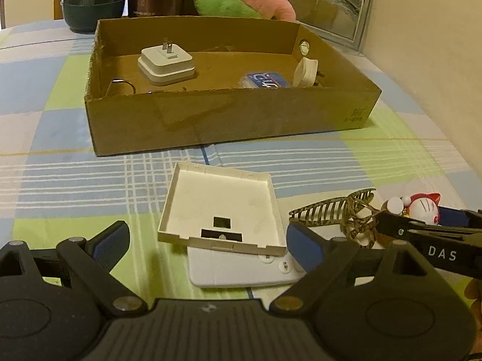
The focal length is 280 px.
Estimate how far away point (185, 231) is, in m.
0.181
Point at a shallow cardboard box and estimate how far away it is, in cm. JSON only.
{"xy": [227, 123], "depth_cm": 25.8}
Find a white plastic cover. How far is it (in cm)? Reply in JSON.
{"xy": [220, 207], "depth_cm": 20.7}
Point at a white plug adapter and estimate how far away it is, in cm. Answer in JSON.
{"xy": [166, 67], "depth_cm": 32.4}
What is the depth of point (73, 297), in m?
0.057
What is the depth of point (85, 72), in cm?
34.2
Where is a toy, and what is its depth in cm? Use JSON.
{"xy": [423, 207], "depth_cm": 19.1}
